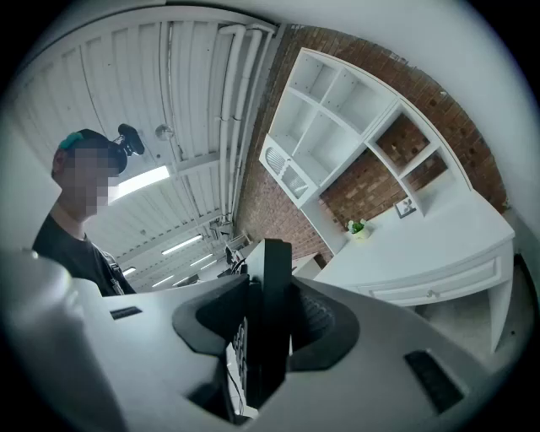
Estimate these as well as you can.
1. Distance of the spot at (346, 229) from the lens? Give it in meters. A rough figure will do.
1.14 m.
2. Find the distance between the spot at (256, 192) and the camera. Give it in meters. A rough figure will do.
2.31 m.
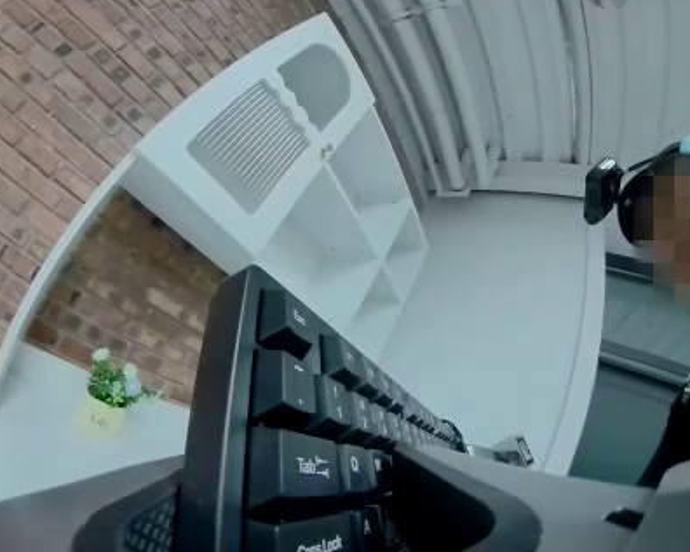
3. Distance of the spot at (239, 450) from the lens? Give it in meters. A rough figure will do.
0.06 m.
4. Find the distance between the spot at (89, 215) and the camera. Give it in meters. A rough figure will do.
0.29 m.
